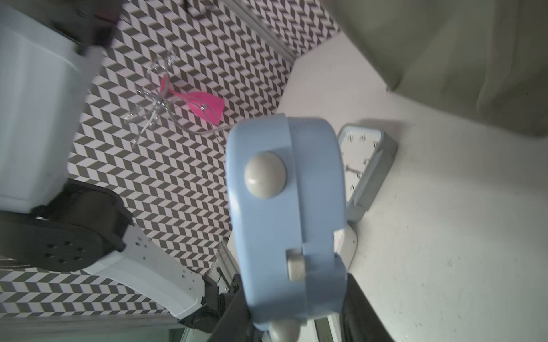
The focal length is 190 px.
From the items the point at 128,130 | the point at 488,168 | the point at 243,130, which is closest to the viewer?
the point at 243,130

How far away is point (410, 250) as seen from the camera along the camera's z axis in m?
0.231

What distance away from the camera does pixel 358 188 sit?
276 mm

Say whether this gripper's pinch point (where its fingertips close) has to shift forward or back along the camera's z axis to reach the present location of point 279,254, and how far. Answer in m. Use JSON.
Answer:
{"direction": "back", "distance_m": 0.032}

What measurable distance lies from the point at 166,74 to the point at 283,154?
65.7 centimetres

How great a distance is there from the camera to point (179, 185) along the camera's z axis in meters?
0.624

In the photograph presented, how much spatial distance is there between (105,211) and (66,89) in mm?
138

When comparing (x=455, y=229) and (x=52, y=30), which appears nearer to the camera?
(x=52, y=30)

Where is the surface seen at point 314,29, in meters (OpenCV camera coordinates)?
(0.114, -0.418, 0.595)

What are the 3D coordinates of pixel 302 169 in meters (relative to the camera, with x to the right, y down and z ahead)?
(0.008, -0.001, 0.061)

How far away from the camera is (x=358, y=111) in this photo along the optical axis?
36.1 centimetres

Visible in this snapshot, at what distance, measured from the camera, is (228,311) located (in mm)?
73

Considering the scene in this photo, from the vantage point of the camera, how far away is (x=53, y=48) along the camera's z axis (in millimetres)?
156

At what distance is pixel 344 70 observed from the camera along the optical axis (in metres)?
0.433

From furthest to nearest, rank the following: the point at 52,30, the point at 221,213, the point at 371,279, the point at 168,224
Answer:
1. the point at 221,213
2. the point at 168,224
3. the point at 371,279
4. the point at 52,30

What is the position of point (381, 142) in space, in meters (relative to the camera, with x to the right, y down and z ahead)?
(0.143, -0.041, 0.266)

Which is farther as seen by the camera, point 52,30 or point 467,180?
point 467,180

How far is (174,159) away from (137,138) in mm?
109

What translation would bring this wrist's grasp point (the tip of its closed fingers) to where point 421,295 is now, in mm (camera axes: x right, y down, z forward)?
(157, 73, 115)

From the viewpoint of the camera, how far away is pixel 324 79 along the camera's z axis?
1.592 ft

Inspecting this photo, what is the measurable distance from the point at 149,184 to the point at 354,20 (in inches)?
24.63

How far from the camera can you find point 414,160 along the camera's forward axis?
26.0 cm

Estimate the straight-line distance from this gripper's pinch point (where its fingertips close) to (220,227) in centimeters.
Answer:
67.0

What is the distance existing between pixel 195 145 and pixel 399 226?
594 mm

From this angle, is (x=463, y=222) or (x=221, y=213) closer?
(x=463, y=222)

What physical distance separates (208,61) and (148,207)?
1.541ft

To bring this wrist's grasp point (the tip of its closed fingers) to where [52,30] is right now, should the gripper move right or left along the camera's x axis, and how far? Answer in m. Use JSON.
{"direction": "left", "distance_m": 0.182}
